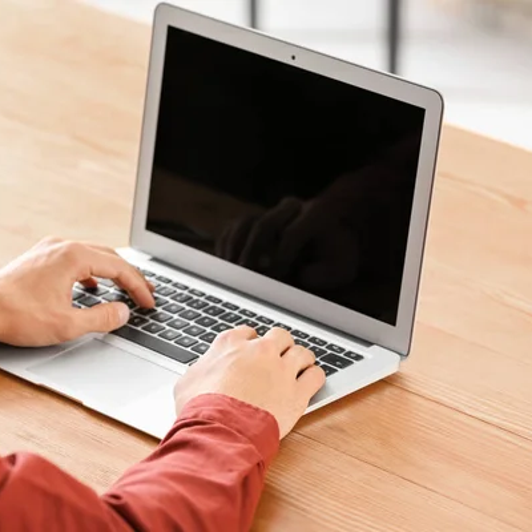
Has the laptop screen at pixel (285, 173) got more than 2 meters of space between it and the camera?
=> no
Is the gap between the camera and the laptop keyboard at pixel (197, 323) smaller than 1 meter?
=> no
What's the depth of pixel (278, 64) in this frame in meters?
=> around 1.60 meters
